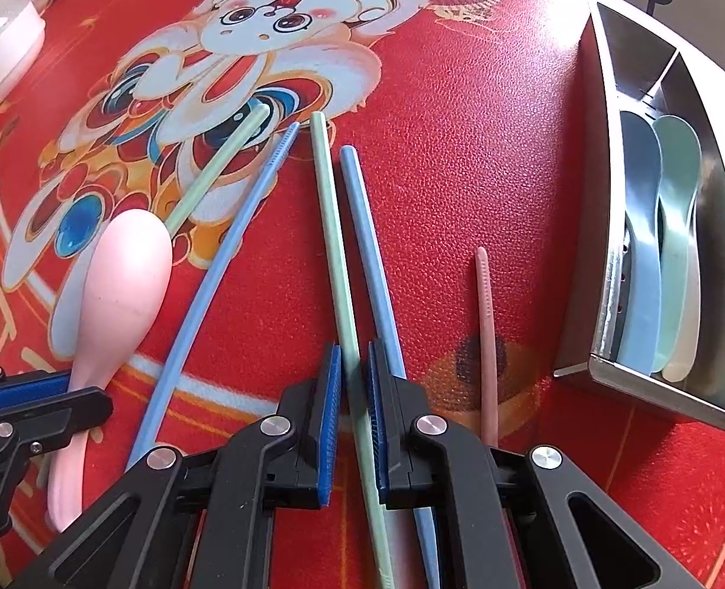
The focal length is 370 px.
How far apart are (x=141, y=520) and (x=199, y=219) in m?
0.131

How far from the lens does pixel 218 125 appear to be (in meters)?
0.169

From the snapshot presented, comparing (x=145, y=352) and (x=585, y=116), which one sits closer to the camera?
(x=145, y=352)

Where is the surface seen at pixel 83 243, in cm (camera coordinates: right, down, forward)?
(-14.5, -2.4, 14.8)

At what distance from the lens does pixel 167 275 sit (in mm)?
132

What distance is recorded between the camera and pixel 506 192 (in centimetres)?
15.3

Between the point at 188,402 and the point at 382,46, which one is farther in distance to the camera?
the point at 382,46

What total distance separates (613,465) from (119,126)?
317 mm

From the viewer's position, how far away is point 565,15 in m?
0.216

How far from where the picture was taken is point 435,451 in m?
0.075

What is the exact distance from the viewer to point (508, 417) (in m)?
0.123

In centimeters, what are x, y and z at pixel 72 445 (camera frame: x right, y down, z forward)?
(-12.2, 6.7, 10.9)

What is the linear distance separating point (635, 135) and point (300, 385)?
0.202 meters

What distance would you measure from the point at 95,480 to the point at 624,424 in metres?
0.228

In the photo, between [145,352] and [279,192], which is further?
[279,192]

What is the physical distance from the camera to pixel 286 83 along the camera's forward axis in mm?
178

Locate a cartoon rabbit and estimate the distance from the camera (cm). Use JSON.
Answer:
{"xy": [265, 24], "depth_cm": 20.2}

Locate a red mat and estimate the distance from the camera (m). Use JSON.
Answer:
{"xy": [478, 125], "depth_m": 0.166}

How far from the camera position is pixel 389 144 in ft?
0.530
